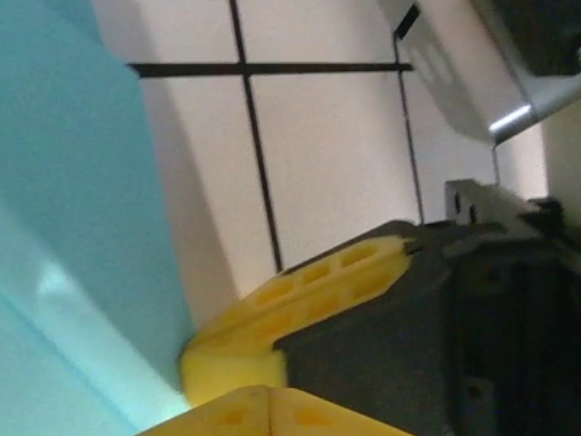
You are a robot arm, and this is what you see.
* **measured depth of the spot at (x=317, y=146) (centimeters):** 20.0
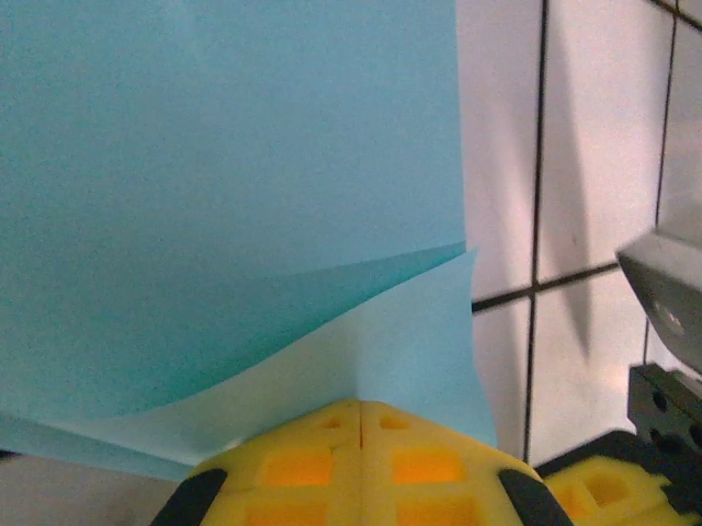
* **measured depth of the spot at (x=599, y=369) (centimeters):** 17.3
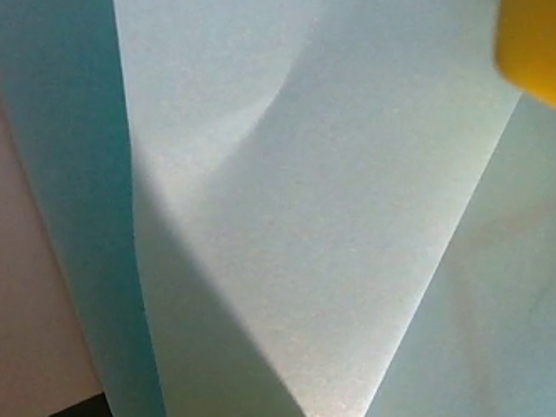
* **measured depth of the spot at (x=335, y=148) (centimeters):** 9.2
